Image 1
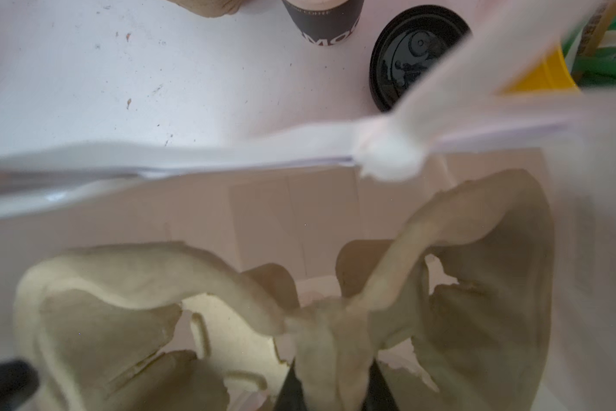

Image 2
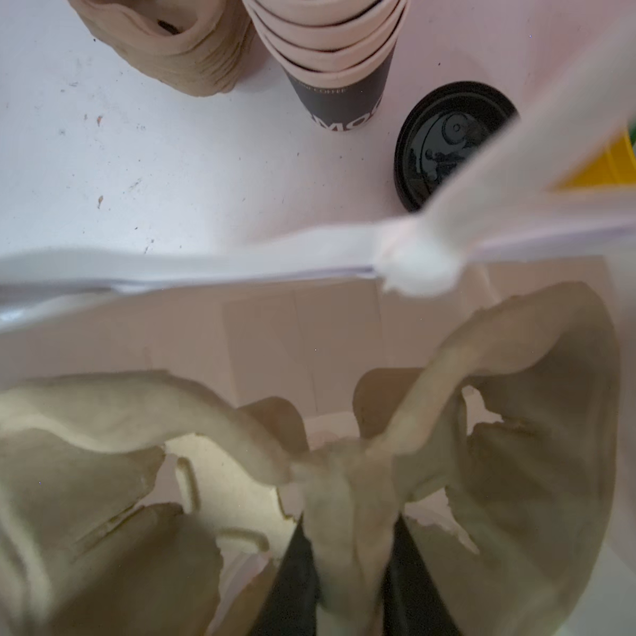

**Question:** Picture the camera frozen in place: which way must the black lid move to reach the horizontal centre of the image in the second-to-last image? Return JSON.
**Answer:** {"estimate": "left"}

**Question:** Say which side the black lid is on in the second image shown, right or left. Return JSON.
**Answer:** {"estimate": "right"}

